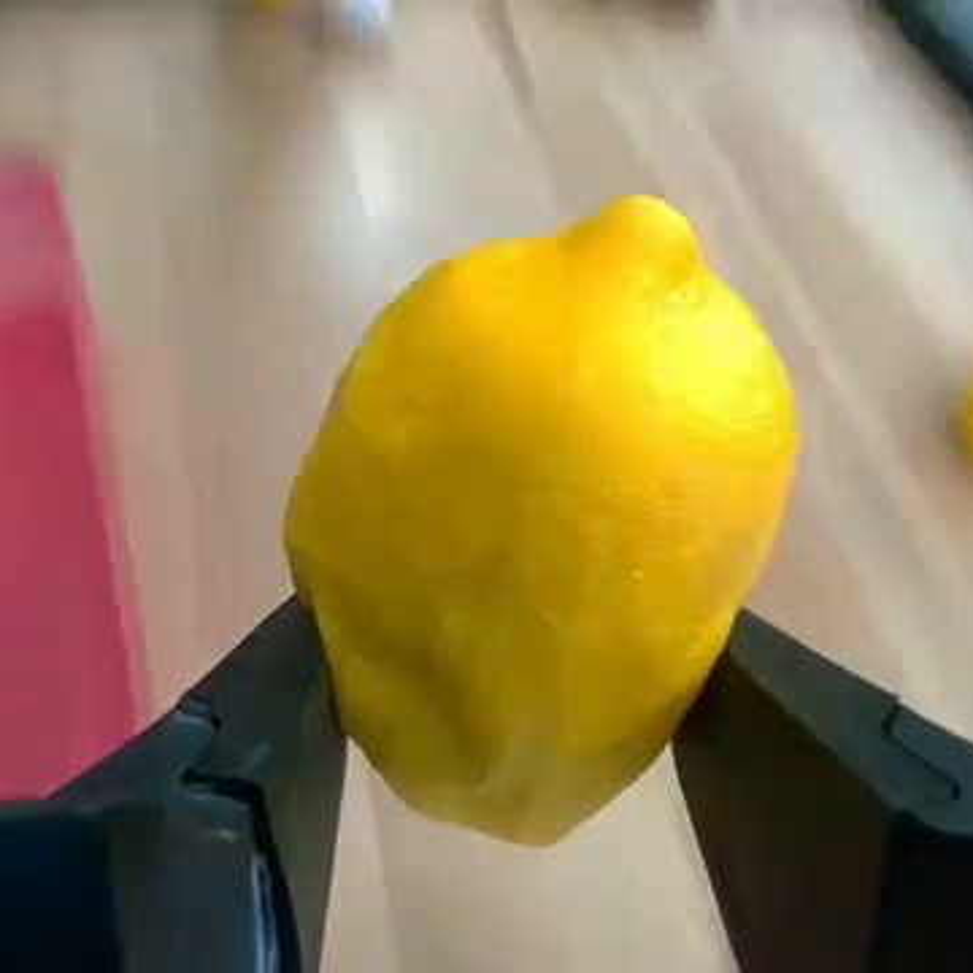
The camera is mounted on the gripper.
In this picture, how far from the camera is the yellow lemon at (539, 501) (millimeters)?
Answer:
Looks like 74 millimeters.
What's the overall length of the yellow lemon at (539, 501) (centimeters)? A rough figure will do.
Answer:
Best guess, 6 centimeters.
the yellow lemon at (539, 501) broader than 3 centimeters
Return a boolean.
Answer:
true
